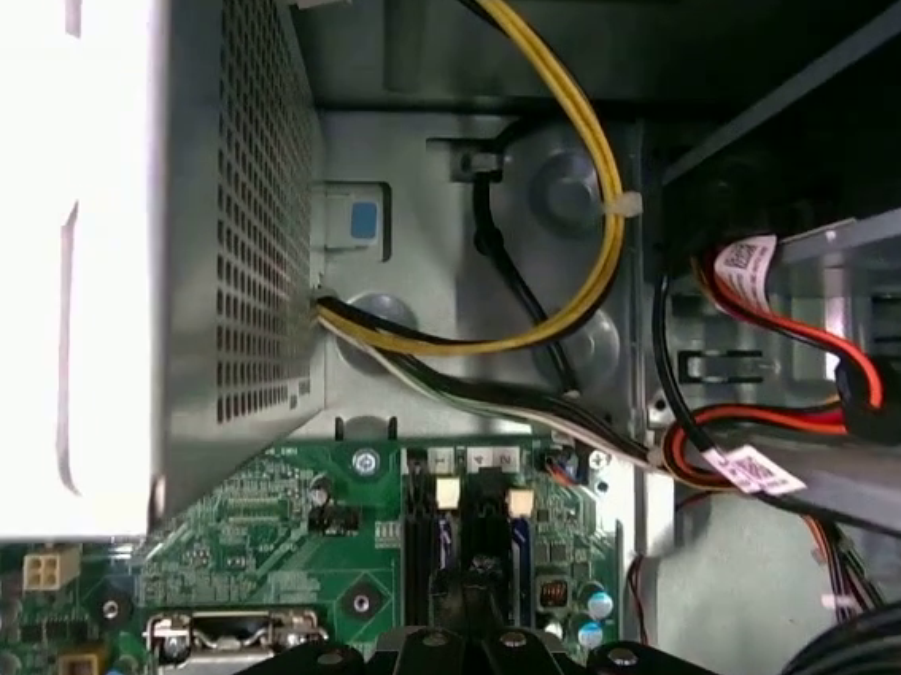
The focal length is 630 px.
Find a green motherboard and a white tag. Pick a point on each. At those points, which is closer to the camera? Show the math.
Green motherboard: pixel (301, 553), depth: about 19.4 cm
White tag: pixel (741, 264), depth: about 14.6 cm
Depths: 14.6 < 19.4
Closer to the camera: white tag
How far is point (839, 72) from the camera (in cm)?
12.6
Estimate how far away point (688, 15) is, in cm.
14.6
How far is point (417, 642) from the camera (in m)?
0.107
